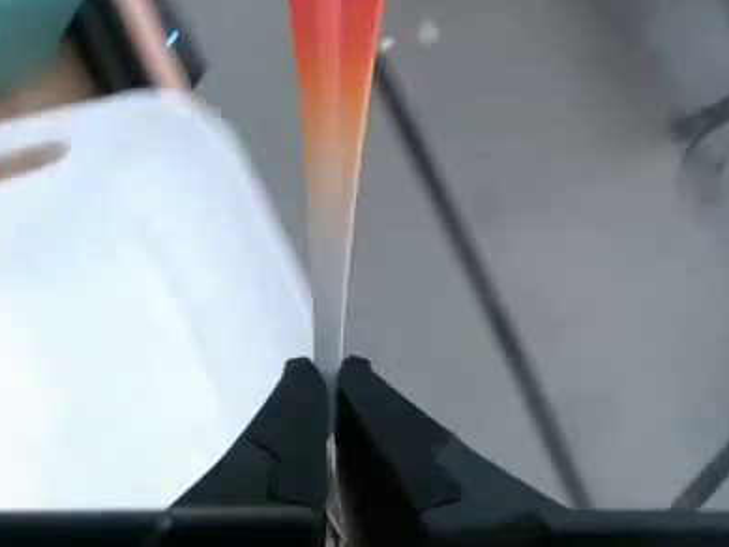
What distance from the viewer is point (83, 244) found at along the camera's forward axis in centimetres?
21.7

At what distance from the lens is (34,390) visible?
0.197 metres

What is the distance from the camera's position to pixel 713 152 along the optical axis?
2.356 m

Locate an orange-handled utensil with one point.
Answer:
[334,51]

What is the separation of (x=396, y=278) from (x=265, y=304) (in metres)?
1.201

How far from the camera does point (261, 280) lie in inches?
7.36

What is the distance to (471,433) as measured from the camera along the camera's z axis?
4.593 feet

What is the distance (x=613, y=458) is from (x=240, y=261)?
167.7 cm

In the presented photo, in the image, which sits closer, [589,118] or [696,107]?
[589,118]

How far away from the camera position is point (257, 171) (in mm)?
1247

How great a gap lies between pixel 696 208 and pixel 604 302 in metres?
0.666

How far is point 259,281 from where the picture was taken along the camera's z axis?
18.8 cm

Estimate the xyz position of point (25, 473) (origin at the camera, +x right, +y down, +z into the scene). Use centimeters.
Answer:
(-11.4, 6.7, 18.9)

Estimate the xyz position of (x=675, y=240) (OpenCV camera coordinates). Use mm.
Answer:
(971, -103, 2075)

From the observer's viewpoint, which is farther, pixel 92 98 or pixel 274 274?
pixel 92 98

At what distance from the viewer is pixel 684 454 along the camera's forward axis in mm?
1826

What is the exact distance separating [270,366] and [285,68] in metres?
1.267

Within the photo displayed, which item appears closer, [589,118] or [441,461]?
[441,461]
